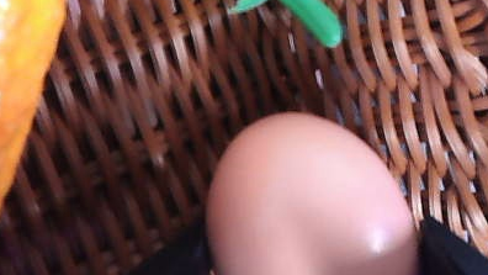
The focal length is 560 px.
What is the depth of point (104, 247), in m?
0.125
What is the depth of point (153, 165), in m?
0.129
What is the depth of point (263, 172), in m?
0.107
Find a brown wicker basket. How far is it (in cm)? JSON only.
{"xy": [436, 77], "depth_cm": 12.3}
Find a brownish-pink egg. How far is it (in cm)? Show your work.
Pixel: (311, 225)
Edges: (214, 268), (414, 227)
Size in the image = √((414 - 214)² + (268 - 227)²) = 204 px
Real size ≈ 4.0 cm
Distance = focal length · real size / size in the image = 560 · 4.0 / 204 = 11.0 cm
